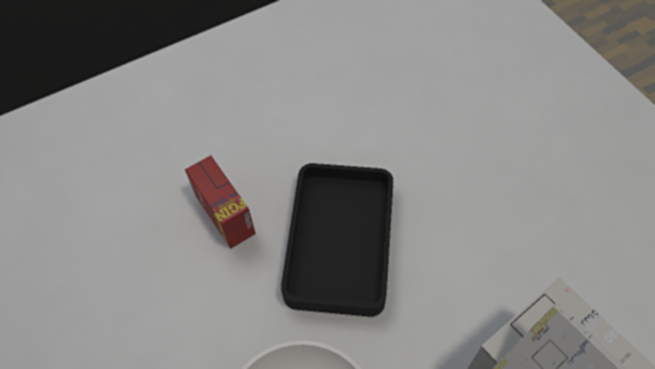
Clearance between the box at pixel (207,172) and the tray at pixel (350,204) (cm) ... 3.2
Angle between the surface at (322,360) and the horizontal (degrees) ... 55
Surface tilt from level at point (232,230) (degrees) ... 90
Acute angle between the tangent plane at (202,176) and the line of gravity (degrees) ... 90
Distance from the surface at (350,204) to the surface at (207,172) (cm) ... 12.9
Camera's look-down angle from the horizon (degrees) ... 59
